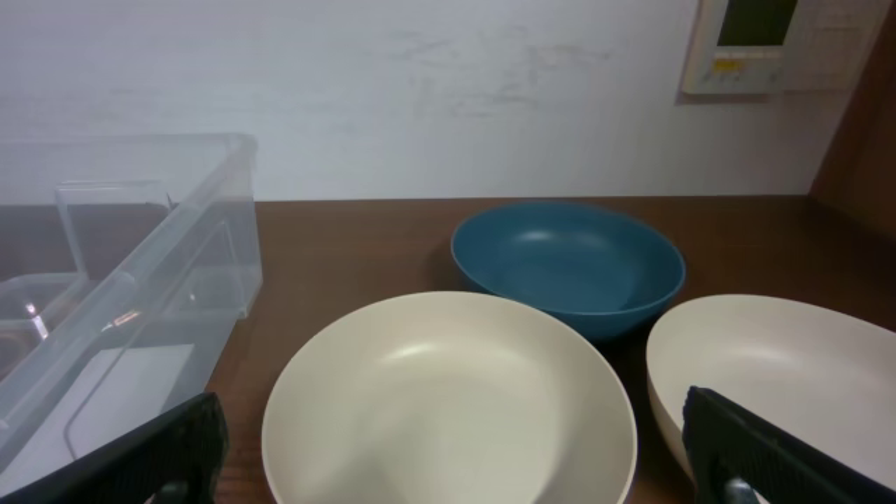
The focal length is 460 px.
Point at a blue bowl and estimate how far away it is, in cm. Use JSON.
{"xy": [567, 258], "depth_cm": 47.9}
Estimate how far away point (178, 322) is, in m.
0.30
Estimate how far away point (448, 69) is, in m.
0.54
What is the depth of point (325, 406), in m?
0.29
